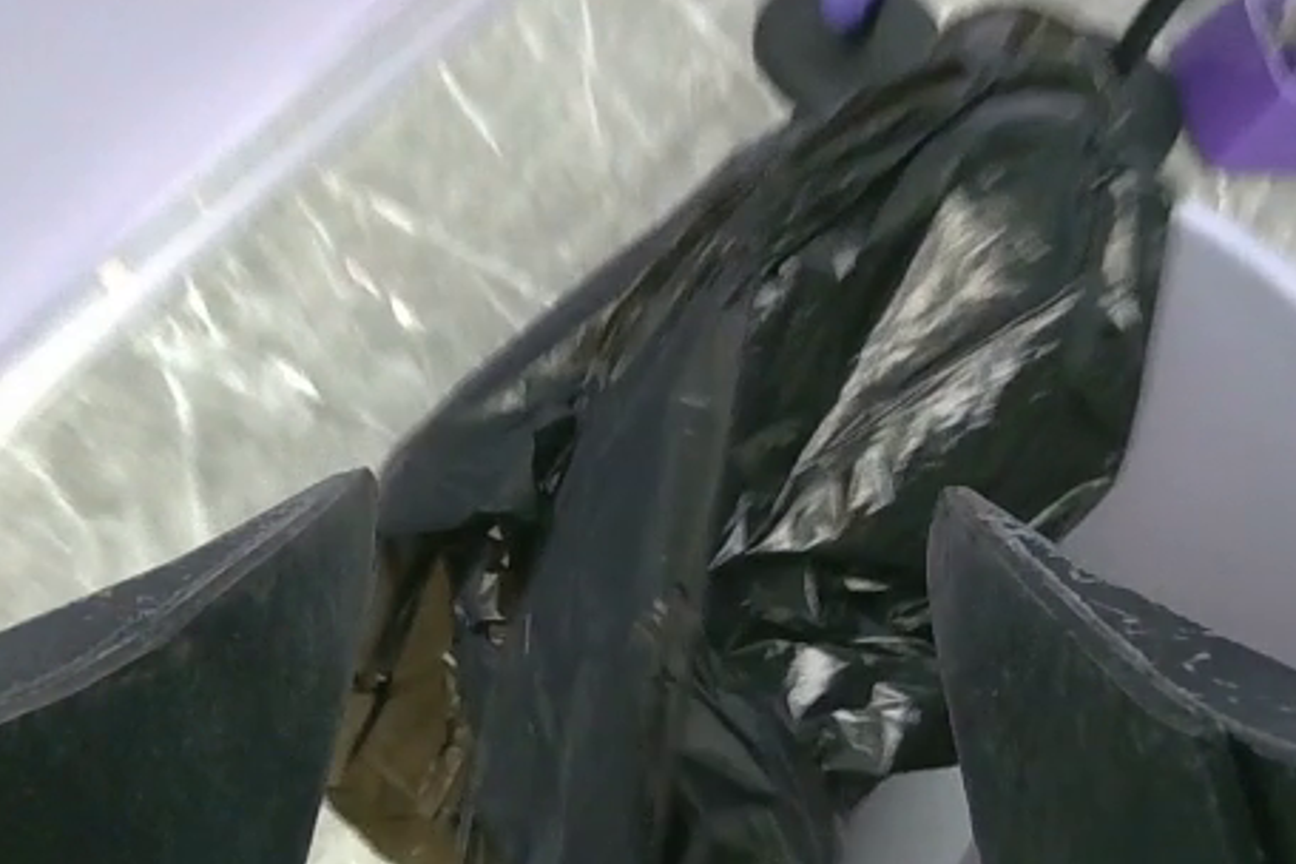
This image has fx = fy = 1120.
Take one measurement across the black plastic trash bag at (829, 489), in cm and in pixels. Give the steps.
Real size ≈ 25.0 cm
Edges: (391, 854), (1167, 209)
Size in the image = √((1167 - 391)² + (854 - 209)²) = 1009 px
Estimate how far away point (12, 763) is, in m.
0.071
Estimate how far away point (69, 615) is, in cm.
9.6
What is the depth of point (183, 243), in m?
0.545
